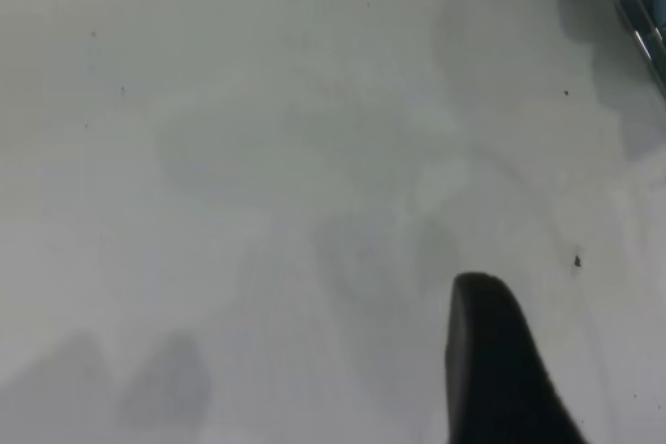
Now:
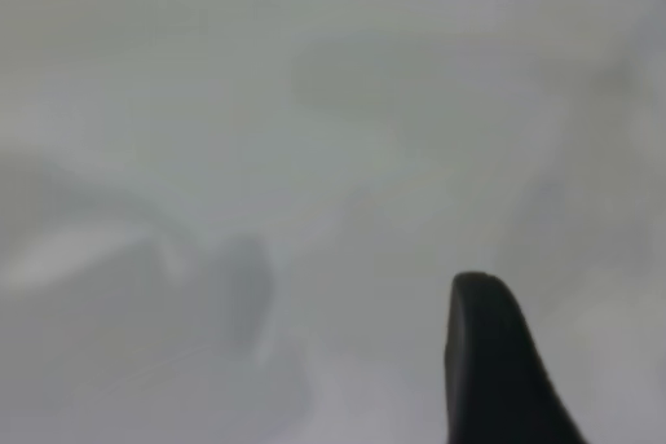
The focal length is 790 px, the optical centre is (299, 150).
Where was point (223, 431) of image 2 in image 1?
out of view
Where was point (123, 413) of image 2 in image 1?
out of view
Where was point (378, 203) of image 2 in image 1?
[173, 341]
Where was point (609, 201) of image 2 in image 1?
[428, 273]
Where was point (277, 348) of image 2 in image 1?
out of view
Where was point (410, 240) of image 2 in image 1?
[218, 372]
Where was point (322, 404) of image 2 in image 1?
out of view
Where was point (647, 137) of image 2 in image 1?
[453, 198]
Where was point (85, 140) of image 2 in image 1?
out of view
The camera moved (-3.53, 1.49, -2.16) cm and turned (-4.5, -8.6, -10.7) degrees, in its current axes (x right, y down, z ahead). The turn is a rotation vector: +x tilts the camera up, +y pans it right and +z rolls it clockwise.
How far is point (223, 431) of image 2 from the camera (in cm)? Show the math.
In image 1: out of view, so can't triangulate
Estimated depth: about 22.7 cm
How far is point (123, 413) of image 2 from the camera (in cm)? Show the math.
In image 1: out of view, so can't triangulate
Estimated depth: about 21.6 cm
